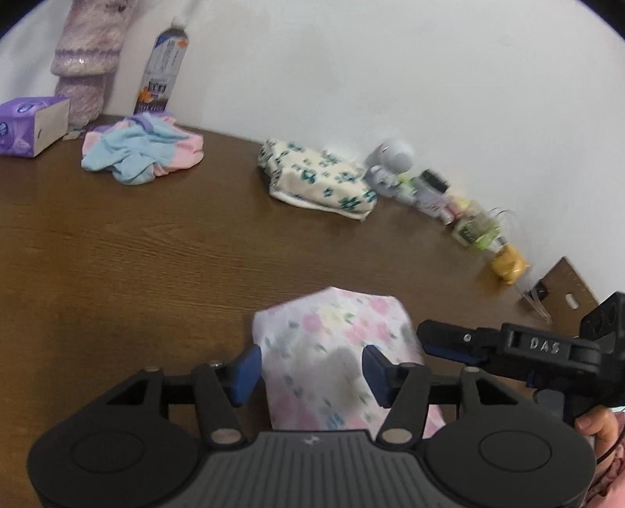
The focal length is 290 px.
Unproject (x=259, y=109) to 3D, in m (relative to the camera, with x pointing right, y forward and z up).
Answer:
(-0.107, 0.510, 0.354)

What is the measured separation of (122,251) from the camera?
219mm

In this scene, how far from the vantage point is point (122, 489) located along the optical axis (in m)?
0.036

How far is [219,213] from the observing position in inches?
12.57

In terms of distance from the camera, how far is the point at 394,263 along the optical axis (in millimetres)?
424

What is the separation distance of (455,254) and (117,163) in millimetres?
652

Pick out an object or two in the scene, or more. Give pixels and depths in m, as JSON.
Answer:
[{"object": "brown wooden counter", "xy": [117, 250], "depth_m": 0.218}]

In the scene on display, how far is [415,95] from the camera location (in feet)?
1.787

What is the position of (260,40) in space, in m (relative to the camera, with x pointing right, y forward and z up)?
(-0.097, 0.399, 0.457)

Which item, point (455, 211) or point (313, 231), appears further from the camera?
point (455, 211)

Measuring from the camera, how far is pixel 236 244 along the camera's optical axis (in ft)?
0.970

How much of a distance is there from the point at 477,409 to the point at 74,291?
256 mm

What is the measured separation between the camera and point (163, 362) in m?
0.176

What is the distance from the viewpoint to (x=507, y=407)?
0.202ft

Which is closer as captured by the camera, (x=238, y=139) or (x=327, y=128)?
(x=238, y=139)

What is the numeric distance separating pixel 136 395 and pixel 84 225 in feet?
0.764

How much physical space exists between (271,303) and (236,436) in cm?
20.4

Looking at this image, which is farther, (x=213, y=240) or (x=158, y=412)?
(x=213, y=240)
